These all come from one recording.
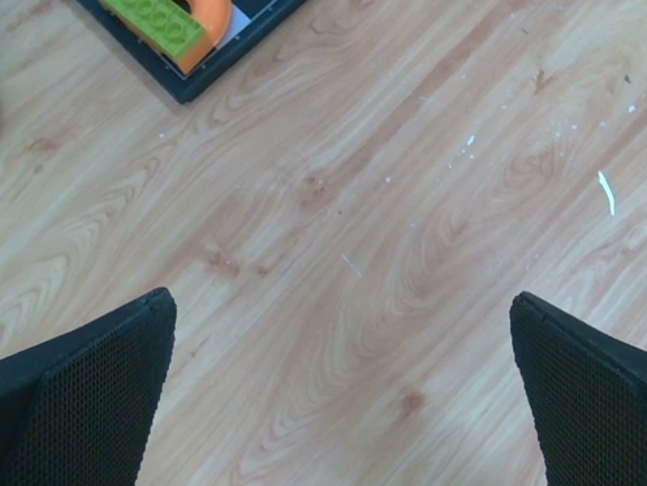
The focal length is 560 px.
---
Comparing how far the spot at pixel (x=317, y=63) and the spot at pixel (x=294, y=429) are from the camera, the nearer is the spot at pixel (x=294, y=429).
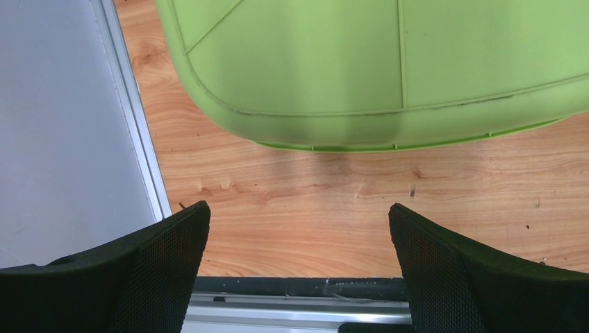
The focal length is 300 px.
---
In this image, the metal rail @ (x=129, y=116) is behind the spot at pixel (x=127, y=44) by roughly 3.0 inches.
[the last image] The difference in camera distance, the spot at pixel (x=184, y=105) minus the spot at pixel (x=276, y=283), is -1.9 inches.
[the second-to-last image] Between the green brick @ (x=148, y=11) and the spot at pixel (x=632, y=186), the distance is 15.1 inches.
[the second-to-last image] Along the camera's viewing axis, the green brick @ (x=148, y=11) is 16.7 inches out.
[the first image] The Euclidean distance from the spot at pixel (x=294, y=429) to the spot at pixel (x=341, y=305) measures 3.6 inches.
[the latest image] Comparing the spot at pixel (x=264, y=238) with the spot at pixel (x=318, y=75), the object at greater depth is the spot at pixel (x=264, y=238).
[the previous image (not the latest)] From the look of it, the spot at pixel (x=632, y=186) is 15.9 inches from the camera.
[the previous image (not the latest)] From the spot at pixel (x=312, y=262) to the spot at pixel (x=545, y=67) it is 9.4 inches.
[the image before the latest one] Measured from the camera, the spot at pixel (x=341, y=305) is 15.9 inches away.
